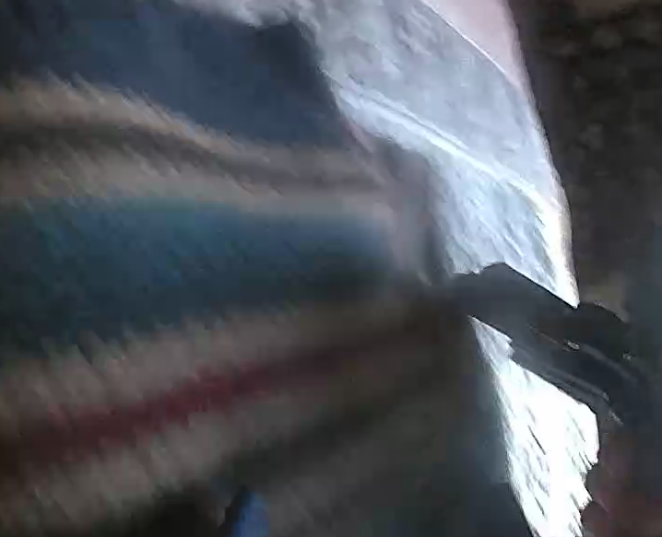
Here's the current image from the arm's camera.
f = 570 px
Can you tell how far the surface at (x=69, y=153) is from the camera? Measure in meters. No need to be exact. Reply in plain English.
=> The distance between the lens and the surface at (x=69, y=153) is 0.13 metres.
camera distance: the surface at (x=295, y=530) less than the surface at (x=268, y=209)? Answer yes or no.
=> Yes.
Need the farther of the surface at (x=372, y=437) and the surface at (x=246, y=332) from the camera. Reply in plain English.
=> Given the surface at (x=372, y=437) and the surface at (x=246, y=332), the farther one from the lens is the surface at (x=372, y=437).
What's the straight distance from the surface at (x=372, y=437) over to the surface at (x=268, y=209)? Measure in meters. No need to be exact. Reply in plain English.
=> Measured point to point, the surface at (x=372, y=437) and the surface at (x=268, y=209) are 0.09 metres apart.
The surface at (x=313, y=423) — depth? Measure in meters. No need to be exact. Reply in plain English.
=> From the look of it, the surface at (x=313, y=423) is 0.18 metres from the camera.
